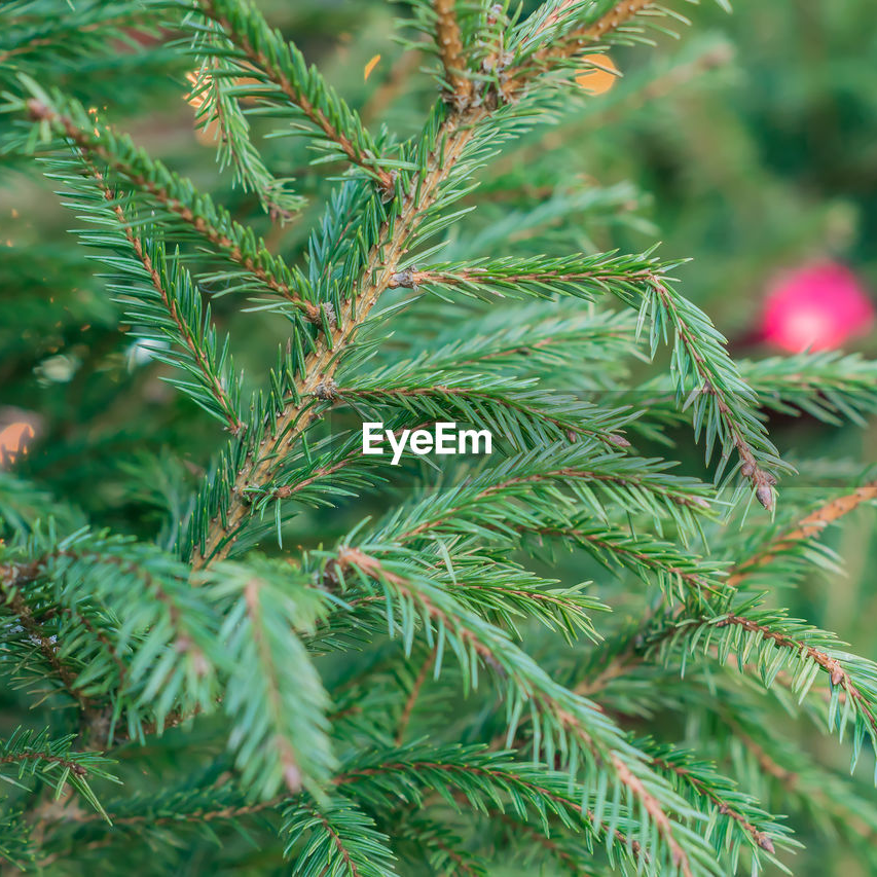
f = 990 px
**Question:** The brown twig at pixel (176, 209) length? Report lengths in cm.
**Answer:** approximately 11.5 centimetres

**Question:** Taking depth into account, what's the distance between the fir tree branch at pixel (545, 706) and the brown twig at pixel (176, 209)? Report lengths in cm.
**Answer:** approximately 19.2 centimetres

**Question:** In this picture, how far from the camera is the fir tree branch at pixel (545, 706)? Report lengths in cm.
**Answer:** approximately 29.6 centimetres

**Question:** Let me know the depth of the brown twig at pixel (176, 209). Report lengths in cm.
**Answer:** approximately 31.0 centimetres

